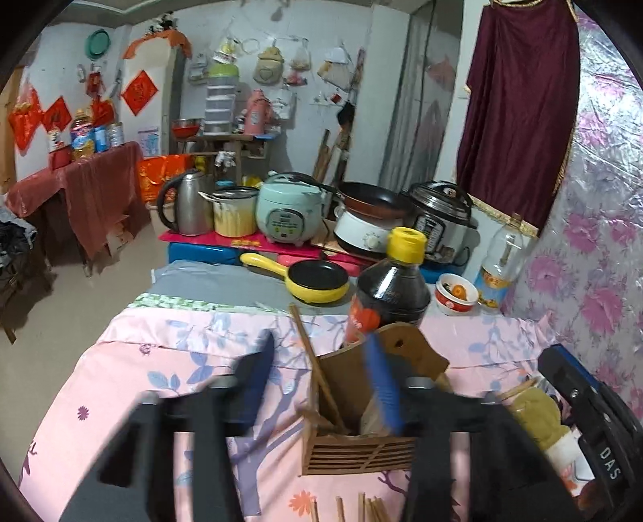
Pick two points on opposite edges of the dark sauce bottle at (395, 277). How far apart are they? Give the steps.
Real size ≈ 8.7 cm
Edge pixels: (386, 325), (405, 227)
Size in the image = √((405 - 386)² + (325 - 227)²) = 100 px
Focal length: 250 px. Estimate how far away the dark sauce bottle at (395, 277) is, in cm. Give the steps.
Depth = focal length · real size / size in the image = 250 · 8.7 / 100 = 21.8 cm
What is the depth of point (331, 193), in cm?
76.7
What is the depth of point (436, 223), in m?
0.722
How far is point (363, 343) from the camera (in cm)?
20.5
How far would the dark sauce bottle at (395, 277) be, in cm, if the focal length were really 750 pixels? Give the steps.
Depth = focal length · real size / size in the image = 750 · 8.7 / 100 = 65.2 cm
